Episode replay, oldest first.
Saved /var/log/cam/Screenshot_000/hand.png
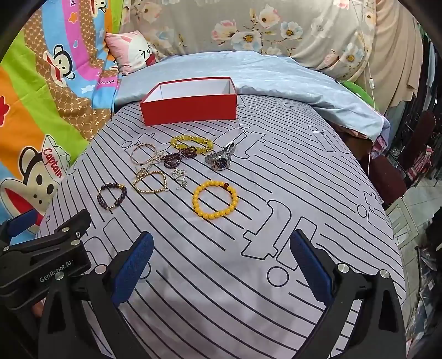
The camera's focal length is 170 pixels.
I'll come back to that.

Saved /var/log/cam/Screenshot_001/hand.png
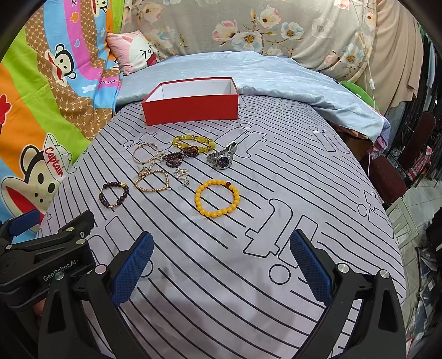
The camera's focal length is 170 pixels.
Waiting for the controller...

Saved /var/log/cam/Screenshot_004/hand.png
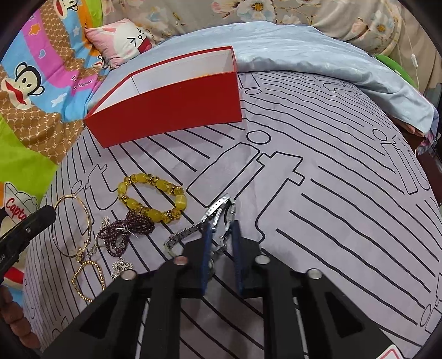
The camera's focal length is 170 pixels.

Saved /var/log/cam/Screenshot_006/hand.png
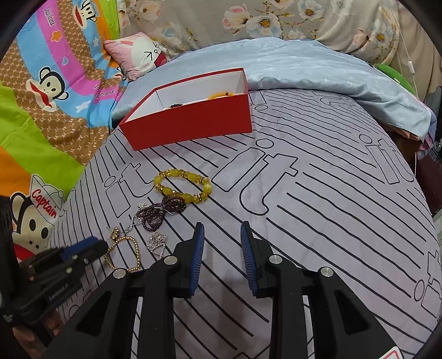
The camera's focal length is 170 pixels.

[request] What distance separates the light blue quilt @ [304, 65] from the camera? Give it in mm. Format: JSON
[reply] {"answer_mm": 387}
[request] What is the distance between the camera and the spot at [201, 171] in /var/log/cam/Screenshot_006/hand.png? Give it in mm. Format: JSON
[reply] {"answer_mm": 224}
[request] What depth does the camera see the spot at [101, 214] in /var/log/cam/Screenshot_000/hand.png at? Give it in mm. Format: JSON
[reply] {"answer_mm": 220}
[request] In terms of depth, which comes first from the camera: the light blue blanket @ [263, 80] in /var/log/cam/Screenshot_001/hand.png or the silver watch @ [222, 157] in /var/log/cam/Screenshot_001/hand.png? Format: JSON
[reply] {"answer": "silver watch"}
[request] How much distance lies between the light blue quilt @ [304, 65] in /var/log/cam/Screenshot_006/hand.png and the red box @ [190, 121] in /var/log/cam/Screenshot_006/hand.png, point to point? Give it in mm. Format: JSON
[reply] {"answer_mm": 427}
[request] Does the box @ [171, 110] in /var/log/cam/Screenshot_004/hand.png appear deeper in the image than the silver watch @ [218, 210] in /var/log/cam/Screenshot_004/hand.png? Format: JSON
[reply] {"answer": true}
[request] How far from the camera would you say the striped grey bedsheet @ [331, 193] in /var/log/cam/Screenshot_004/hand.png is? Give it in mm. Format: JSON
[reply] {"answer_mm": 126}
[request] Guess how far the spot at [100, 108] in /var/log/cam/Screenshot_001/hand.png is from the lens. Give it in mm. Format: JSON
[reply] {"answer_mm": 455}
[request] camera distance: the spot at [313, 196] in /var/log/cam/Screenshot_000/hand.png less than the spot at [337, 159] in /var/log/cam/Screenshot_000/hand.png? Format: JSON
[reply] {"answer": true}
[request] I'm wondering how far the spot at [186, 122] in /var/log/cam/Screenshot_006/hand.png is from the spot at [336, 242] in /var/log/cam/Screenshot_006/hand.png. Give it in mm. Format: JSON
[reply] {"answer_mm": 254}
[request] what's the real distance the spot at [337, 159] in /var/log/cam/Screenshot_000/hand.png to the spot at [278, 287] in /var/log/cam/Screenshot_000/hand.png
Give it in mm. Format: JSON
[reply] {"answer_mm": 280}
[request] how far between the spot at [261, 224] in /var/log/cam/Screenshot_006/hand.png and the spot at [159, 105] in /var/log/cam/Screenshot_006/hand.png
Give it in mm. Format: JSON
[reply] {"answer_mm": 392}
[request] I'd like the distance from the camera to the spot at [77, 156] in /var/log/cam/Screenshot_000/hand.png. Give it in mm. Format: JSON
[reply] {"answer_mm": 327}
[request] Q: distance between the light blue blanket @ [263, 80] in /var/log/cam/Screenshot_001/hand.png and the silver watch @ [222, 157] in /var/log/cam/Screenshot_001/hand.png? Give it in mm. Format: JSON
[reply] {"answer_mm": 473}
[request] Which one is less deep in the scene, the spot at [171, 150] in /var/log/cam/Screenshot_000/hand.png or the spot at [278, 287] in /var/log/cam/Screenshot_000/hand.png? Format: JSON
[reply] {"answer": "spot at [278, 287] in /var/log/cam/Screenshot_000/hand.png"}
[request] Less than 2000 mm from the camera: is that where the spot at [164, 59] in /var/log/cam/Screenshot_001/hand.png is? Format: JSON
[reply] {"answer": true}
